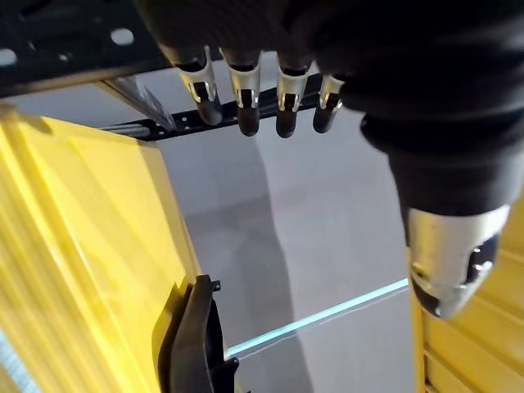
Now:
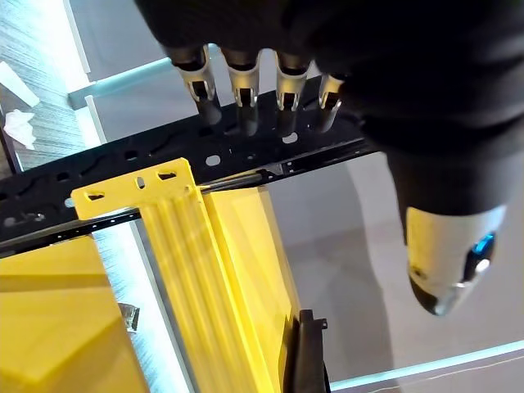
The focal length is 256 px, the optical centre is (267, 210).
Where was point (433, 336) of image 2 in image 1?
[325, 288]
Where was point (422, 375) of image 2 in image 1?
[317, 322]
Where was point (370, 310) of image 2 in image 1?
[273, 273]
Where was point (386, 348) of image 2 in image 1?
[287, 304]
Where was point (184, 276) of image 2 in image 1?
out of view
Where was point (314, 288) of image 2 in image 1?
[221, 258]
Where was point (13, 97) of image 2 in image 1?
out of view
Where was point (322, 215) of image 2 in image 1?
[226, 183]
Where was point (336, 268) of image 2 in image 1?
[242, 236]
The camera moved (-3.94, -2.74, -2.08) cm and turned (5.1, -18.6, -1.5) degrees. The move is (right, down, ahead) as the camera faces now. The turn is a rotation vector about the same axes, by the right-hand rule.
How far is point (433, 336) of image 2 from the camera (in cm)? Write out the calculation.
Match in image 1: (325, 288)
Lens distortion: small
With the camera's turn undone = (325, 288) rotated by (-5.1, 18.6, 1.5) degrees = (424, 330)
Disparity in x = 424 - 433 = -9 px, too small to triangulate
Depth ≈ 84.4 cm
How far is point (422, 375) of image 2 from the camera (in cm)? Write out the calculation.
Match in image 1: (317, 322)
Lens distortion: small
With the camera's turn undone = (317, 322) rotated by (-5.1, 18.6, 1.5) degrees = (414, 370)
Disparity in x = 414 - 422 = -8 px, too small to triangulate
Depth ≈ 88.2 cm
